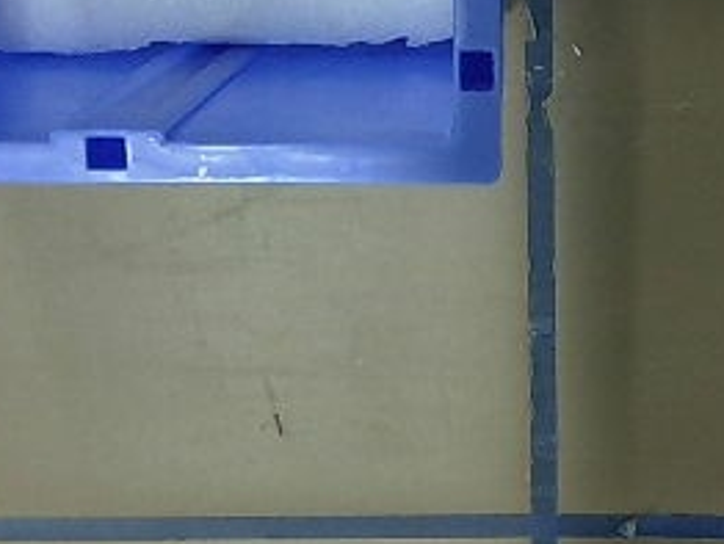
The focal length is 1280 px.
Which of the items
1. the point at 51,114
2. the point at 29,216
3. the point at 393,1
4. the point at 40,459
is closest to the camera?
the point at 51,114

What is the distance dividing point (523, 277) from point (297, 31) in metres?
0.125

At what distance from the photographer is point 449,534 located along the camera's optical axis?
513 mm

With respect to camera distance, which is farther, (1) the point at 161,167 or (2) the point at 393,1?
(2) the point at 393,1

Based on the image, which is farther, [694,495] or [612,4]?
[694,495]

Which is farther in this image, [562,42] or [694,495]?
[694,495]

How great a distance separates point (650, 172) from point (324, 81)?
133 millimetres

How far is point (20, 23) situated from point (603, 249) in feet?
0.719

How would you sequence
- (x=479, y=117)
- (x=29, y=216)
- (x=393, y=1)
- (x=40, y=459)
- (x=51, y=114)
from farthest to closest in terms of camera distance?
(x=40, y=459) → (x=29, y=216) → (x=393, y=1) → (x=51, y=114) → (x=479, y=117)

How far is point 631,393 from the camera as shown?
48.4 centimetres

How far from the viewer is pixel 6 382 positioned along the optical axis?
1.673 ft

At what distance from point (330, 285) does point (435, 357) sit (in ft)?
0.158

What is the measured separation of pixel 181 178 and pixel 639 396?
0.226m

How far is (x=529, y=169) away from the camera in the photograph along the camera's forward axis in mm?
458

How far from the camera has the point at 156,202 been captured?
0.478 m

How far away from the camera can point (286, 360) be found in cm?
49.4

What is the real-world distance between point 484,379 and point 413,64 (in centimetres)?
13.8

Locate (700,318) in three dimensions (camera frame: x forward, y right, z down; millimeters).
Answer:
(471, 125, 18)

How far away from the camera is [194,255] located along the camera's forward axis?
48.4 cm

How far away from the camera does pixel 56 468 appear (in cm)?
52.1

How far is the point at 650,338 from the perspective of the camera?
1.560 ft

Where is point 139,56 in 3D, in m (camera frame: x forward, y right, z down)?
(0.418, -0.072, -0.070)

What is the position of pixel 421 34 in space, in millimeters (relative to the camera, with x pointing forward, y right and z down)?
(420, 20, -79)
